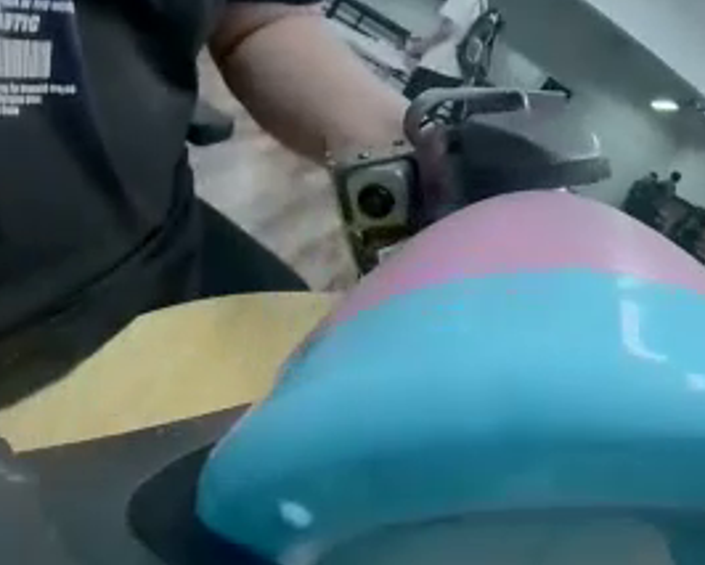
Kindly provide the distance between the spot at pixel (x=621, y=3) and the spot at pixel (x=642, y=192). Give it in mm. Approx. 2816 mm.
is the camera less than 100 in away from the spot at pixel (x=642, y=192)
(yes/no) No.
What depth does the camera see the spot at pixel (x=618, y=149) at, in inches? Approx. 190.5 in.
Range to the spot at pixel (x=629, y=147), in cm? Approx. 474.6 cm.
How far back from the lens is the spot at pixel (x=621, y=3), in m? Approx. 2.856 m.
